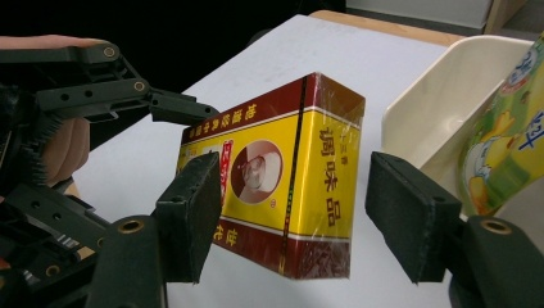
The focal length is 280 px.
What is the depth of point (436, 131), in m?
0.285
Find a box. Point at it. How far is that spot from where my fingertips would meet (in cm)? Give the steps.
Where the fingertips would meet: pixel (293, 169), depth ≈ 11.2 cm
Box: pixel (284, 137), depth ≈ 9.2 cm
Forward = object depth - fingertip depth = 9.2 - 11.2 = -2.0 cm
Right of the fingertips ≈ -0.5 cm
Down from the fingertips ≈ -1.2 cm
Total distance = sqrt(forward^2 + right^2 + down^2) = sqrt((-2.0)^2 + (-0.5)^2 + (-1.2)^2) = 2.4 cm
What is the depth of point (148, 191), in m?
0.354
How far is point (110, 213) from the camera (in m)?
0.348
